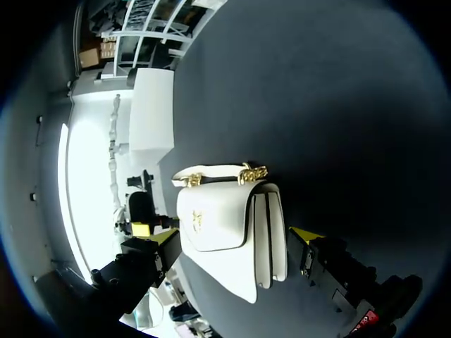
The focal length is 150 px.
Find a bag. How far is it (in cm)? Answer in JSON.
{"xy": [229, 208], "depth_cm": 14.4}
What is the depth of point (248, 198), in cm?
13.0
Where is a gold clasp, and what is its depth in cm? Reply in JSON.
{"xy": [248, 175], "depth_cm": 15.8}
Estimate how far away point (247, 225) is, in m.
0.127
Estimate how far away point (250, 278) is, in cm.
12.1
